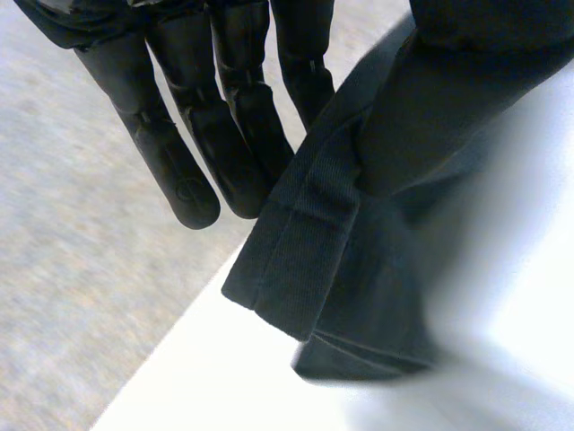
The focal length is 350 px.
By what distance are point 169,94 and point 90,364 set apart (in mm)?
474

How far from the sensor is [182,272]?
633mm

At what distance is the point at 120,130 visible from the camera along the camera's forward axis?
590 mm

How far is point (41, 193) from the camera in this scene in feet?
1.78

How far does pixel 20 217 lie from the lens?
1.747ft

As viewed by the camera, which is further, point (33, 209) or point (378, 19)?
point (378, 19)

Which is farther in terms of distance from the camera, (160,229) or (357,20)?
(357,20)

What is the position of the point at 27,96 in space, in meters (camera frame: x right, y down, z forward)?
(-0.400, -0.187, 0.535)

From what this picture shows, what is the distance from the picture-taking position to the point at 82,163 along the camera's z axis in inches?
22.31

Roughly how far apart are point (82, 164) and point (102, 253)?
0.486 ft

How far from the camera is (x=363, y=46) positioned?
31.41 inches

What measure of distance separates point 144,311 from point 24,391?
20.1 centimetres

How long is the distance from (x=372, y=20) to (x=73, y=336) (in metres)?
0.88

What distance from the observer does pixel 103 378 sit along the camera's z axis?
1.903ft

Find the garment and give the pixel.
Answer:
[340,269]

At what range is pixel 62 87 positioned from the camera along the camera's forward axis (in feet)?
1.82

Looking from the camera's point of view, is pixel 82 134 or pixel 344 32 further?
pixel 344 32

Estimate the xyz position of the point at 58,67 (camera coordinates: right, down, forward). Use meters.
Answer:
(-0.363, -0.239, 0.552)
